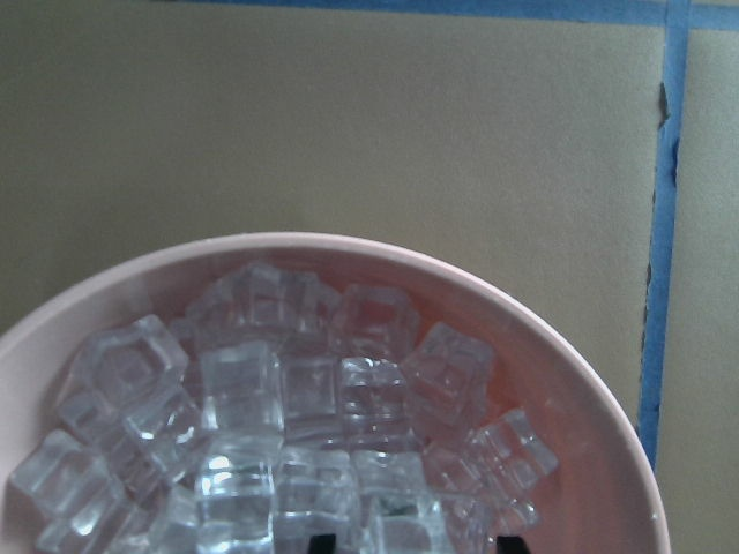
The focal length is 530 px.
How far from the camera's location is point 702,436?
0.244 meters

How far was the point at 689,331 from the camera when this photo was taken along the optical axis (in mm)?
239

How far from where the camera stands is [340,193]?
0.732 feet

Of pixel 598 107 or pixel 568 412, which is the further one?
pixel 598 107

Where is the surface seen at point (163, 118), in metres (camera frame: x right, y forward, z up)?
(-0.084, 0.216, 0.064)

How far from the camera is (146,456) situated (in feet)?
0.550

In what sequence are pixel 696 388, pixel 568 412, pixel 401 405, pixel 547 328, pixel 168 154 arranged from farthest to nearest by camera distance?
pixel 696 388 > pixel 168 154 > pixel 401 405 > pixel 568 412 > pixel 547 328

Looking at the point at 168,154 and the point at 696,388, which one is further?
the point at 696,388

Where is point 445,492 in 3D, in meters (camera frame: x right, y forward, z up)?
(0.026, 0.185, -0.075)

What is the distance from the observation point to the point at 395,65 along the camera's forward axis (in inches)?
8.66

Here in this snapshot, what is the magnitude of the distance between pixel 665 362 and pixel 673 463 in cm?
4.8

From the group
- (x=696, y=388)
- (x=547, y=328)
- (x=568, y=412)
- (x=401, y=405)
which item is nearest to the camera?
(x=547, y=328)

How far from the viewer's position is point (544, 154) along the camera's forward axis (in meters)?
0.227

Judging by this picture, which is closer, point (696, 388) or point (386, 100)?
point (386, 100)

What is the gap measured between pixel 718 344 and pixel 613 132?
0.353 feet

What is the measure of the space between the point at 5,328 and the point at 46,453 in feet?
0.257

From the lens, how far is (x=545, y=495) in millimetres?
188

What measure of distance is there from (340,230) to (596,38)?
0.135 m

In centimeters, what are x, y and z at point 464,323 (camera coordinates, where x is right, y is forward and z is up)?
(3.1, 17.5, -1.6)

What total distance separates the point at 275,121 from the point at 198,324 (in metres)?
0.095

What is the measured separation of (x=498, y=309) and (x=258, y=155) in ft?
0.425

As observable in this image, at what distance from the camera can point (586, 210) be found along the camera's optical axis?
231 millimetres

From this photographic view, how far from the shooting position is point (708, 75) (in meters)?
0.229
